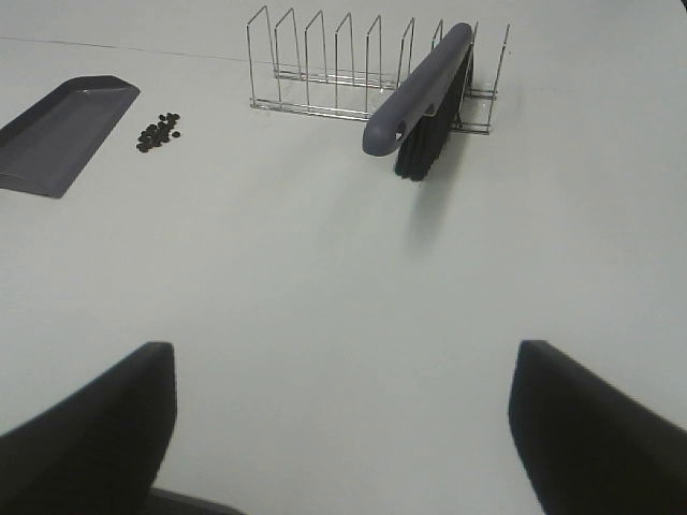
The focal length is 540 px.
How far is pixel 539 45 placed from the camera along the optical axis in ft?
2.551

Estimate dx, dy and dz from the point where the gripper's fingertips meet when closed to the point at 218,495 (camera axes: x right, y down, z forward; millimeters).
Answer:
(-82, 137, 234)

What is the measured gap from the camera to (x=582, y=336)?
434 mm

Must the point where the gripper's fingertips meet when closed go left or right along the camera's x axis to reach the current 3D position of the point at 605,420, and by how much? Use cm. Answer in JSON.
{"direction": "right", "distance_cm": 4.1}

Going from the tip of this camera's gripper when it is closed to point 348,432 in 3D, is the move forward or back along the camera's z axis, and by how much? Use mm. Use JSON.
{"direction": "forward", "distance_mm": 261}

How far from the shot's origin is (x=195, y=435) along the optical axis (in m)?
0.383

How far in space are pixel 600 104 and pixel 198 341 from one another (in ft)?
1.806

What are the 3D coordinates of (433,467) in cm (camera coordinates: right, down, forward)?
(6.0, 15.4, 36.4)

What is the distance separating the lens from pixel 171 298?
46.7cm

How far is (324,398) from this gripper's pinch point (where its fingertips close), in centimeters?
29.3

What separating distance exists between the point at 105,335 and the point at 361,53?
0.527m

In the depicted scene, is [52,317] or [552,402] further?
[52,317]

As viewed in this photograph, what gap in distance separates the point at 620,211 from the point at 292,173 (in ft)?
1.102

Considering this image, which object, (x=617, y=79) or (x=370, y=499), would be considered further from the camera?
(x=617, y=79)

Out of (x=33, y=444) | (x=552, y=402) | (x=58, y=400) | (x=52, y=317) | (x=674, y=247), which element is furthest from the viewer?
(x=674, y=247)

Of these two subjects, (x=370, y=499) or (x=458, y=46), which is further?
(x=458, y=46)

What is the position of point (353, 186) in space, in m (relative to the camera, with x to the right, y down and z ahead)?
(0.010, -0.056, 0.569)

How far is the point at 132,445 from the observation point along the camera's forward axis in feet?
0.318

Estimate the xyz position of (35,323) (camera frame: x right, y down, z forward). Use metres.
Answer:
(-0.256, 0.071, 0.452)

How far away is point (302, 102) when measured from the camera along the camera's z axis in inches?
26.98

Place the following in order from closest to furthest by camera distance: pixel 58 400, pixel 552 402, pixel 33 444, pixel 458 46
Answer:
pixel 33 444
pixel 552 402
pixel 58 400
pixel 458 46

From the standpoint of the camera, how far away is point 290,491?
0.355m

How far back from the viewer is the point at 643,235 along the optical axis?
510mm

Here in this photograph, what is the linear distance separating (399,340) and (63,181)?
400 mm

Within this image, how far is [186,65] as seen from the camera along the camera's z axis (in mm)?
753

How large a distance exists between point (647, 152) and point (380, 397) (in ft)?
1.390

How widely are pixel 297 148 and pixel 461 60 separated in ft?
0.672
